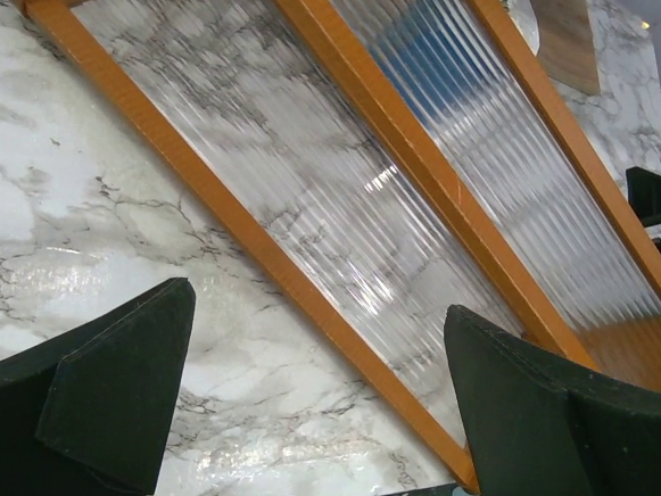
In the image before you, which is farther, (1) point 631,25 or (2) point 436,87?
(1) point 631,25

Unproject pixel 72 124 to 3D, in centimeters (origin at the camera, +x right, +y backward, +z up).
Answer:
(-16.9, -29.2, 8.1)

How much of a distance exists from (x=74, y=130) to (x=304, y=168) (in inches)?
6.61

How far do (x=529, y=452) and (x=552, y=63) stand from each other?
2.109 feet

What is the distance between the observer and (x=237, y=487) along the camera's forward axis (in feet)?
0.97

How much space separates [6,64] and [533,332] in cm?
36.1

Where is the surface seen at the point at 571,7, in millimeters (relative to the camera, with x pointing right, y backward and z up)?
(353, -652, 352)

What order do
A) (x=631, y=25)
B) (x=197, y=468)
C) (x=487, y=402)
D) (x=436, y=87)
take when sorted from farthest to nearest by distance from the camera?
1. (x=631, y=25)
2. (x=197, y=468)
3. (x=436, y=87)
4. (x=487, y=402)

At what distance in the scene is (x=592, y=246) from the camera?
12.25 inches

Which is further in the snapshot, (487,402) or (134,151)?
(134,151)

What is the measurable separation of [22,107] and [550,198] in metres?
0.34

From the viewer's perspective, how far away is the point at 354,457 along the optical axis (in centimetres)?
34.6

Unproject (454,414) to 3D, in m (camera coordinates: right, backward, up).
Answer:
(0.114, -0.404, -0.153)

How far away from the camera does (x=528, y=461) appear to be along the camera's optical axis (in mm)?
83

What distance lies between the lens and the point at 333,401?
1.136 ft

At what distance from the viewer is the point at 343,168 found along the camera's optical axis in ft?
1.29

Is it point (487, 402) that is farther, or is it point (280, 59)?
point (280, 59)

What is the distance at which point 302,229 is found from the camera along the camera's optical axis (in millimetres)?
362

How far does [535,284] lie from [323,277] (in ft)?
0.54

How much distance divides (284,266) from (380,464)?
18.2cm

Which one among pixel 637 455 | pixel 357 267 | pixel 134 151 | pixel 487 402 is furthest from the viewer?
pixel 357 267

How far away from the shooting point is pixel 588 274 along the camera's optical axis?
0.31 m

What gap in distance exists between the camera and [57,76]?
29.3 centimetres
